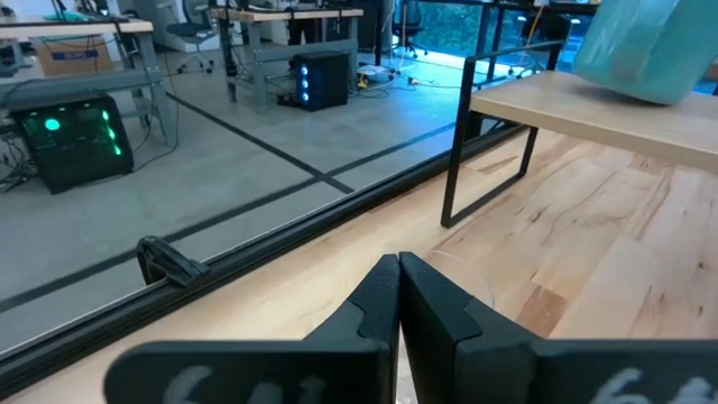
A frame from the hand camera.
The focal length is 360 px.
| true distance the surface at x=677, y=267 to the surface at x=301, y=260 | 38.3 cm |
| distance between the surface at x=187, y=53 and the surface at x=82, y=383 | 556.3 cm |
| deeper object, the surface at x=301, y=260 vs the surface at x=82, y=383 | the surface at x=301, y=260 |
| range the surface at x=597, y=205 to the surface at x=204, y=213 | 186.7 cm |
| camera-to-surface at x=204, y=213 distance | 193.9 cm |
